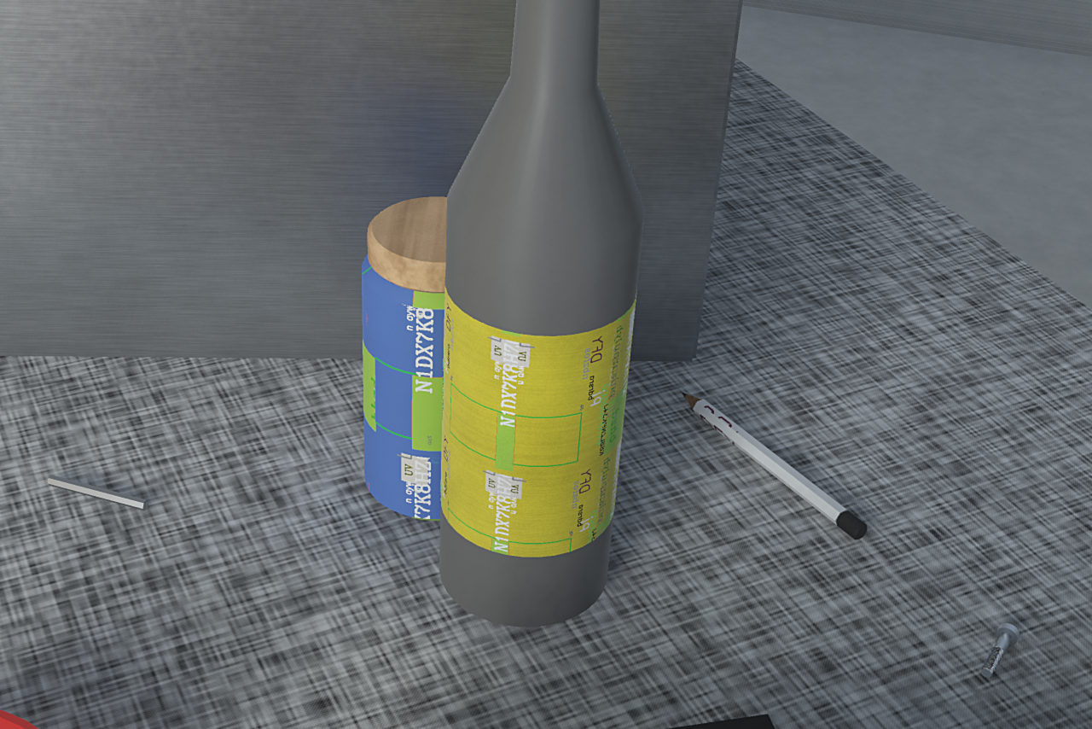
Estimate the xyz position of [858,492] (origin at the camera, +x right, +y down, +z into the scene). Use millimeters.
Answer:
(153, 63, 757)

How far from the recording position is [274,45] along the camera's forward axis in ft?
2.381

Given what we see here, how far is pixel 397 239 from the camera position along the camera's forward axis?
65.6 centimetres

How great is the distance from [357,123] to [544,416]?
0.722ft

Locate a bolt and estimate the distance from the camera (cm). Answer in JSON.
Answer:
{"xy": [1004, 640], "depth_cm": 66.7}

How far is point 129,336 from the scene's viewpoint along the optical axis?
2.662 feet

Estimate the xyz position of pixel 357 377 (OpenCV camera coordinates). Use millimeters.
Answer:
(-99, 7, 814)

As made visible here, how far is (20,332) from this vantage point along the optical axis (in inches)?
31.71

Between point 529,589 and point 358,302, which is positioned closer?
point 529,589

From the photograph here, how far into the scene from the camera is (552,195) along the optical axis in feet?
1.834

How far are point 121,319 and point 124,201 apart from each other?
0.070 m

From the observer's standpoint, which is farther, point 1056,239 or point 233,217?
point 1056,239

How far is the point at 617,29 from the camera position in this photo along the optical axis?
28.84 inches

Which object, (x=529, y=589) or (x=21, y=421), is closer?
(x=529, y=589)

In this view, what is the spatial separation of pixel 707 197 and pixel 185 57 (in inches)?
10.42

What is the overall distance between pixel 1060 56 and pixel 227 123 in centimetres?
297.1

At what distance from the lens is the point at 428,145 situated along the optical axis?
0.760 metres

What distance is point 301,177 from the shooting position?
2.512ft
